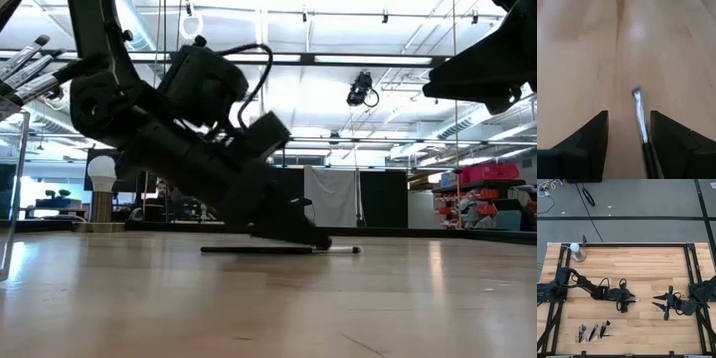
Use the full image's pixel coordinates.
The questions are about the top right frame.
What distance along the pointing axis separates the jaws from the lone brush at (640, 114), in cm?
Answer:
1.2
